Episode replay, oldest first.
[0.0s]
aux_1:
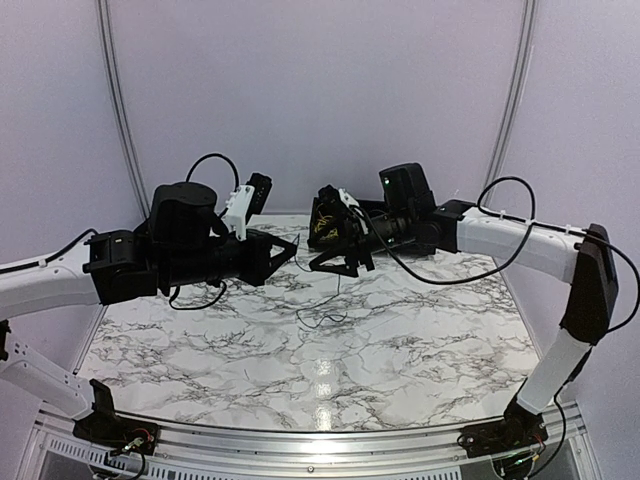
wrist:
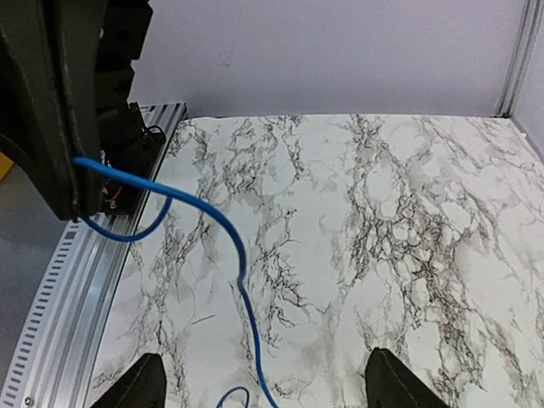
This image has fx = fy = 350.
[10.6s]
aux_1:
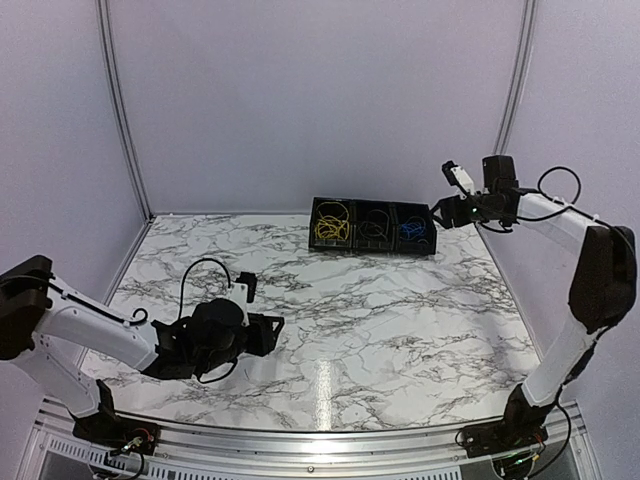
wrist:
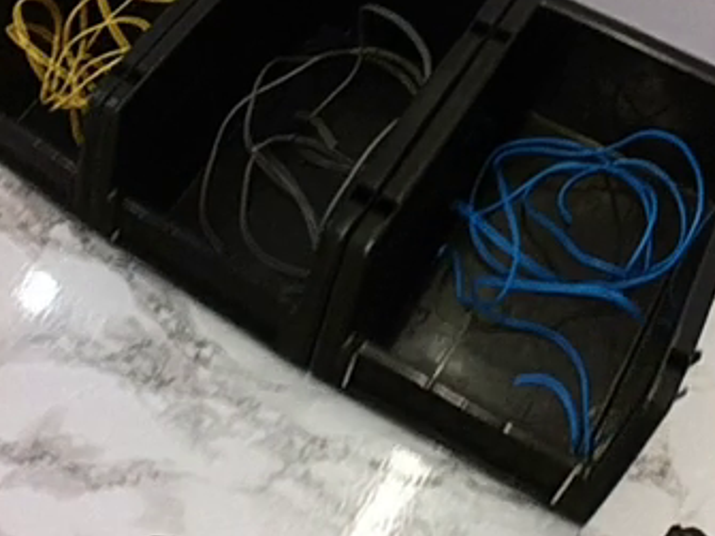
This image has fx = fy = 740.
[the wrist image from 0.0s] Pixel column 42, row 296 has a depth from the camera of 39.4 cm.
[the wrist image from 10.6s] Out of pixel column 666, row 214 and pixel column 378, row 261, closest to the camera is pixel column 378, row 261.
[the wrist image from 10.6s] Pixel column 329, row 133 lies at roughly 35.5 cm from the camera.
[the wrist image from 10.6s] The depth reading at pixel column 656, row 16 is 34.6 cm.
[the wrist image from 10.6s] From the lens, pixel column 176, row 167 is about 33.8 cm away.
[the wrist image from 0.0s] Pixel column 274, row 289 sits 39.5 cm from the camera.
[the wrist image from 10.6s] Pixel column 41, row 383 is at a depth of 32.4 cm.
